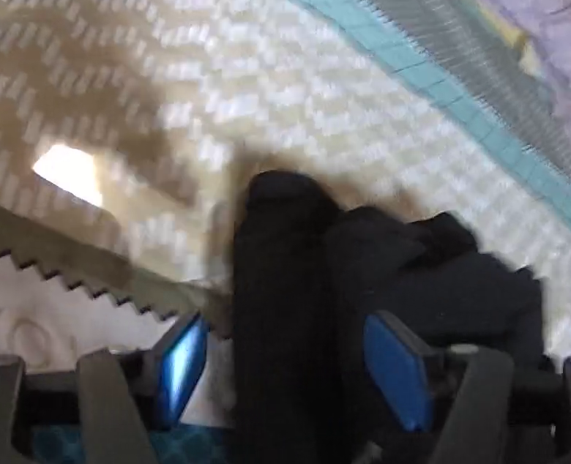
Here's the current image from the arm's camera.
range offset the spot at <485, 54> behind the spot at <176, 181>: 45 cm
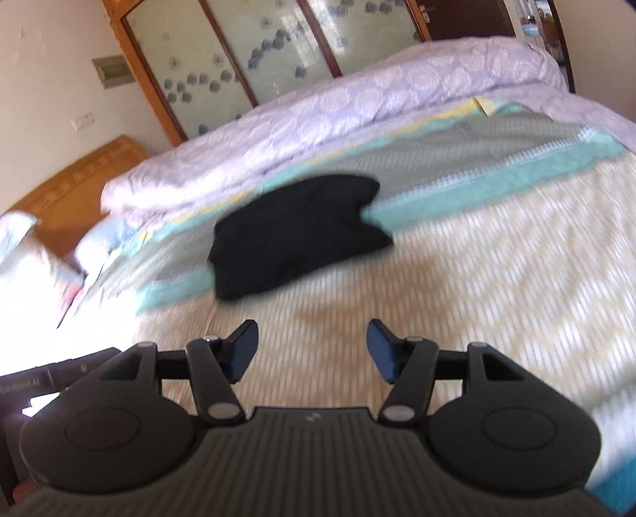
range offset the spot at <368, 92> behind the spot at <497, 324>: 59 cm
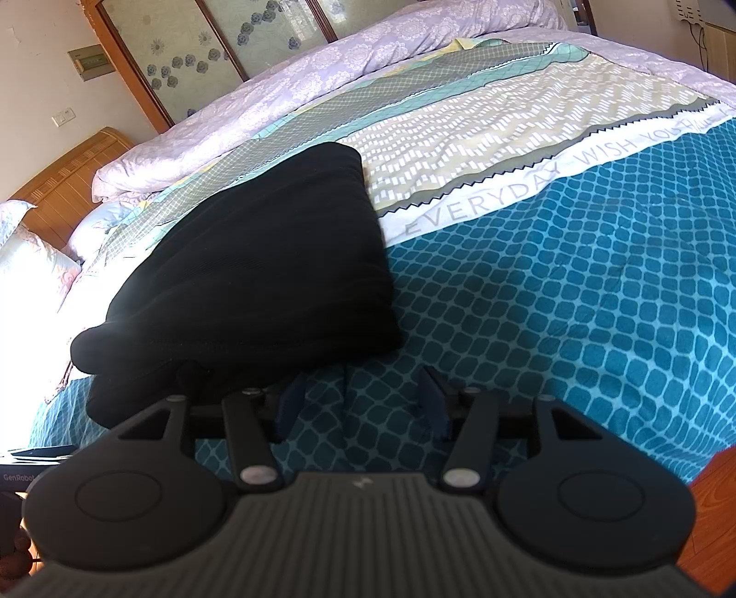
range offset the spot at <238, 80> behind the spot at <508, 360>: 174 cm
